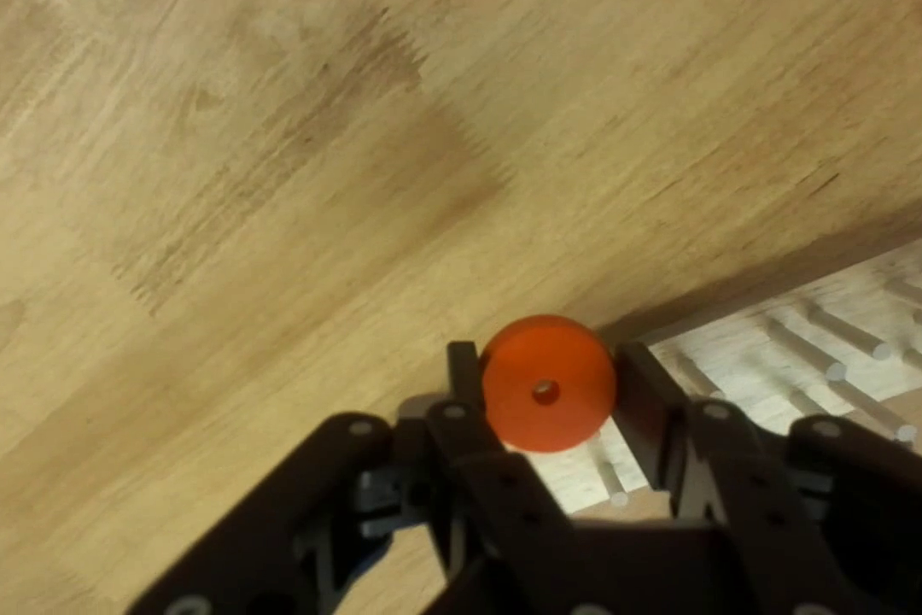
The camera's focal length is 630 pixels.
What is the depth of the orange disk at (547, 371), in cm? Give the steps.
Actual size ≈ 3.7 cm
Endpoints: (541, 315), (557, 451)
Size in pixels = sqrt((557 - 541)^2 + (451 - 315)^2) = 137 px
Distance from the camera = focal length * actual size / size in pixels = 630 * 3.7 / 137 = 17.0 cm
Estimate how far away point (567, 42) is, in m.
0.204
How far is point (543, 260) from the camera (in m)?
0.226
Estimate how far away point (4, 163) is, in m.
0.218
